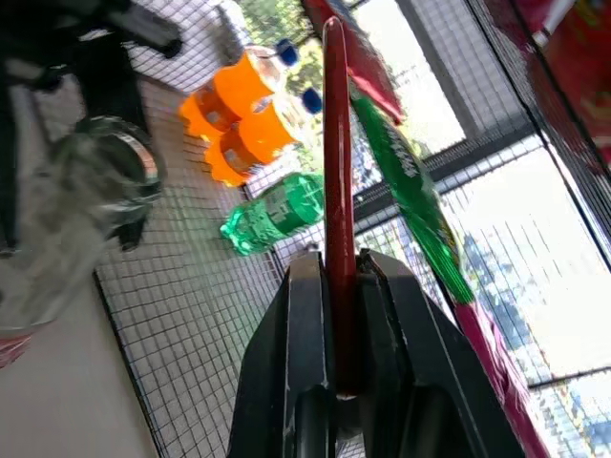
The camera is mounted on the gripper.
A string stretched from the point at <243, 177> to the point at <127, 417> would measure 0.281 m.
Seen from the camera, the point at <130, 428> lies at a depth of 0.243 m.
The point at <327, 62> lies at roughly 0.097 m from the camera.
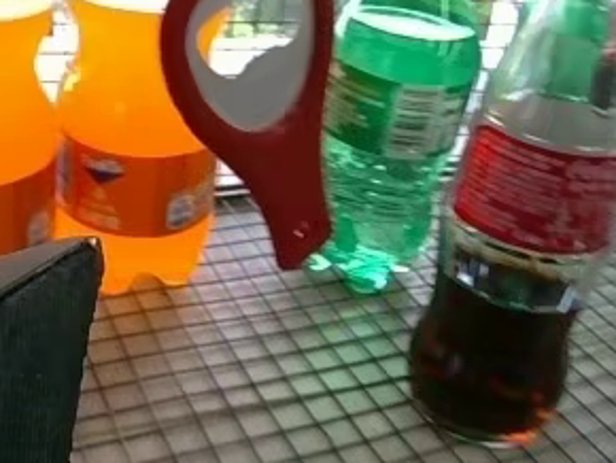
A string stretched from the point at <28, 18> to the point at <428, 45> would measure 0.139 m.
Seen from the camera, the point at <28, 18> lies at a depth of 0.249 m.
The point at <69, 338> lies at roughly 0.091 m from the camera.
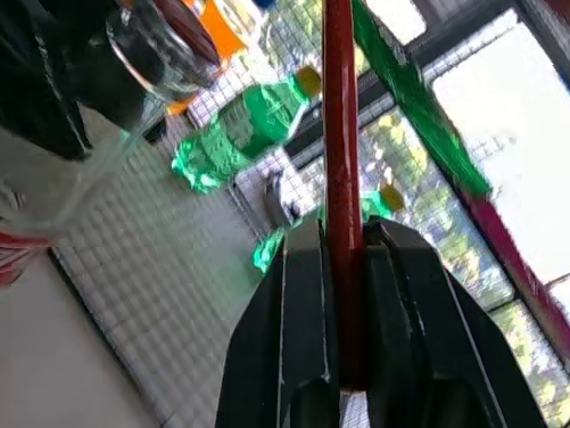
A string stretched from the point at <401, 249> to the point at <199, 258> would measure 0.321 m.
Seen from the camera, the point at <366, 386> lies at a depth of 0.073 m.
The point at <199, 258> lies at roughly 0.383 m from the camera.
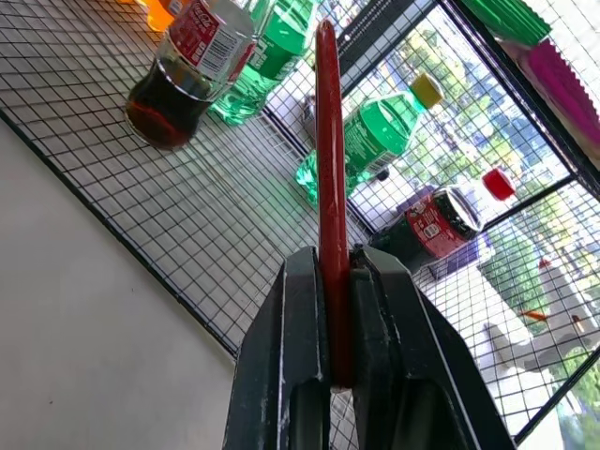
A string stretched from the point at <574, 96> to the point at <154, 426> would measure 0.247 m.
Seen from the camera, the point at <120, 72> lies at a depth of 0.299 m.
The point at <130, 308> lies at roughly 0.199 m from the camera.
